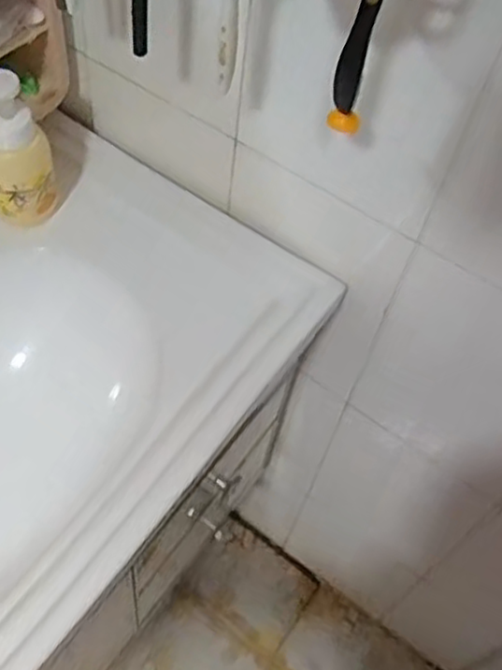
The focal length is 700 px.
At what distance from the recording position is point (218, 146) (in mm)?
690

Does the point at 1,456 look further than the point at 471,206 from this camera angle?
Yes

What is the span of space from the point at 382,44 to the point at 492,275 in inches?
8.57

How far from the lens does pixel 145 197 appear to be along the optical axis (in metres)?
0.759

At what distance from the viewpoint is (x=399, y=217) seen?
61.4cm

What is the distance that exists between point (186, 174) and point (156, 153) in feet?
0.137

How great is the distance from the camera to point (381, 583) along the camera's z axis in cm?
117.7

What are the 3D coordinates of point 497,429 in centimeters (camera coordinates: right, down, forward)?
(25.1, 9.4, 73.4)

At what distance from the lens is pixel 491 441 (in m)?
0.753

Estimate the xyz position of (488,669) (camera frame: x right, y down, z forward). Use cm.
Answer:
(34.6, 48.5, 108.4)

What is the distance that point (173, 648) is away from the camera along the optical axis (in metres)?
1.214

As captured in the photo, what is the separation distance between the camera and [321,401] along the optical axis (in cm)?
90.2

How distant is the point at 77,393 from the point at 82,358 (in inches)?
1.43

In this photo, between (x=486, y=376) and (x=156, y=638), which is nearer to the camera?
(x=486, y=376)

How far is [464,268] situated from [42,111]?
46.1 cm

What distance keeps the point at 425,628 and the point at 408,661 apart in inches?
5.28

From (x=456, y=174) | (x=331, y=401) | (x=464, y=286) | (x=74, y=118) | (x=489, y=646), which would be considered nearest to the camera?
(x=456, y=174)

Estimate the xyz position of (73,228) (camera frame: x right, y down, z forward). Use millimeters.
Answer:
(-186, -112, 722)

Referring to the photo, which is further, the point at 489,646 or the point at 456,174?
the point at 489,646

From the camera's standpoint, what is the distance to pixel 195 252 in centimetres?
71.3

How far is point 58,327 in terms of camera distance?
70.6 cm

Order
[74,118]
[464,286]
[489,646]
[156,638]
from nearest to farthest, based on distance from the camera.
[464,286]
[74,118]
[489,646]
[156,638]

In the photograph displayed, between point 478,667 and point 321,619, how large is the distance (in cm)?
27.6
